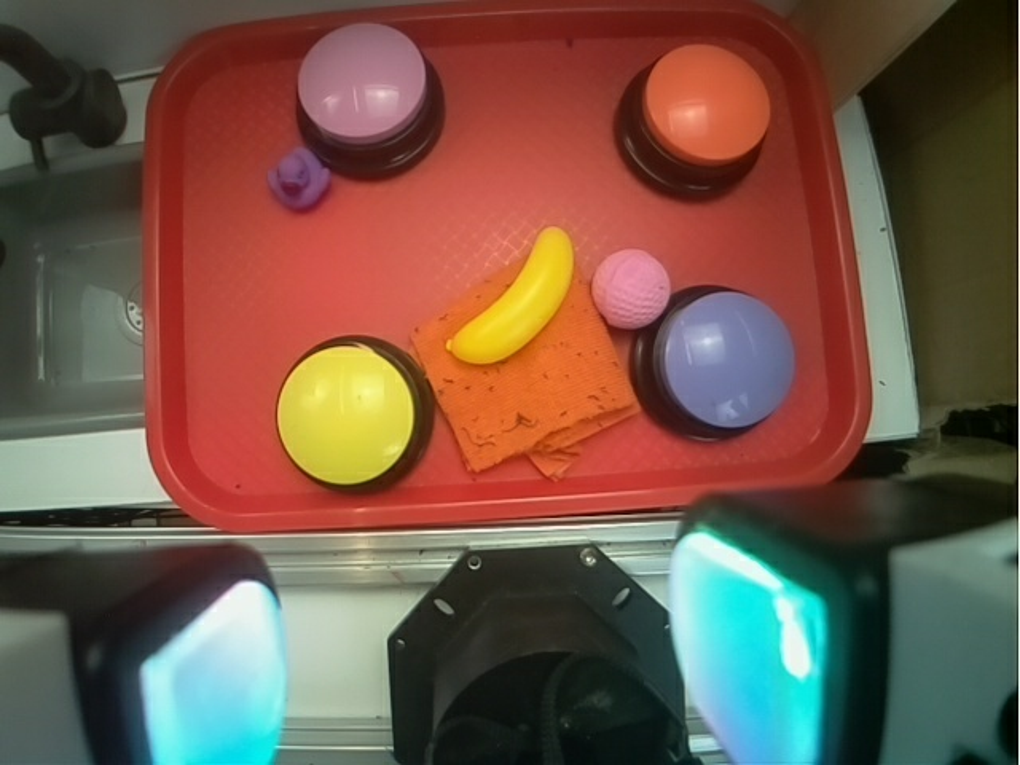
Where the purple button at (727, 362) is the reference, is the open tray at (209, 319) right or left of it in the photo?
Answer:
left
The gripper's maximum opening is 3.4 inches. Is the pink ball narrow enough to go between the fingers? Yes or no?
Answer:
yes
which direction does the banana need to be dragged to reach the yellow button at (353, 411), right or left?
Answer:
left
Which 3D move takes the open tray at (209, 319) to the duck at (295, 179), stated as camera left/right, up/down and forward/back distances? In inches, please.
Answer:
right: 2.1 inches, then up: 3.0 inches, then back: 0.4 inches
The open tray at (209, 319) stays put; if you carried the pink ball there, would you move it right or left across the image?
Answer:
left
